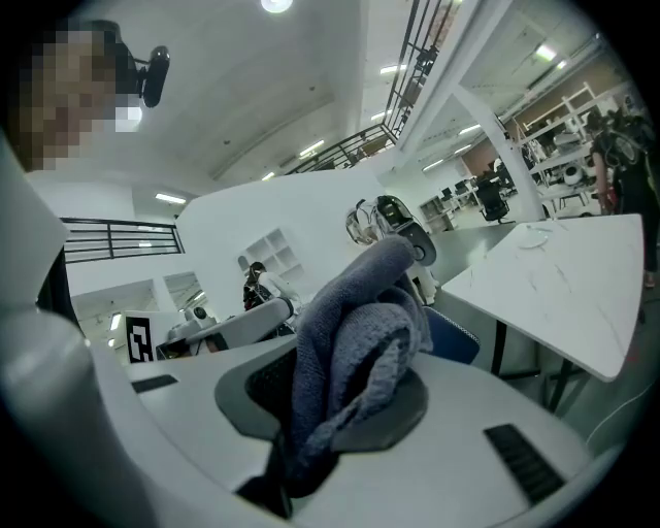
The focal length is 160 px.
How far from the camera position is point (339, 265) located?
2.37 metres

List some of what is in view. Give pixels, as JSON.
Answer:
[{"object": "cloth", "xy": [355, 339]}]

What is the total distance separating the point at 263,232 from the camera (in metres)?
2.42

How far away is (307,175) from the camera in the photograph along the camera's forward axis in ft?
7.68

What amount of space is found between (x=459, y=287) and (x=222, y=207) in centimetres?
335.0

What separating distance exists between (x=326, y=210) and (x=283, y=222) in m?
0.71

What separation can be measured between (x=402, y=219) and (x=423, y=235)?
260mm

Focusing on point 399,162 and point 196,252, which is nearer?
point 196,252

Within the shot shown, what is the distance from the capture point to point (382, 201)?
4.841ft

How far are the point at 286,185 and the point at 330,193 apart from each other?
2.467 ft

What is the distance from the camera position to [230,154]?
4.44 meters

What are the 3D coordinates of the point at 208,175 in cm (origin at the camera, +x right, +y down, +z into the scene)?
(-443.8, -310.4, 454.8)

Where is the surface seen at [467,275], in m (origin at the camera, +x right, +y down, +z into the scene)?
(0.632, 0.076, 0.567)

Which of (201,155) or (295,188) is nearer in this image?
(295,188)

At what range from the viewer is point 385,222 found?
1.46 meters

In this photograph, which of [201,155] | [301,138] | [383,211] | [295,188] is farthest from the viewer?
[301,138]

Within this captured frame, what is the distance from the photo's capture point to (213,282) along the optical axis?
2.58 meters

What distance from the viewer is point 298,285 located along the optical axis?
2.40 meters
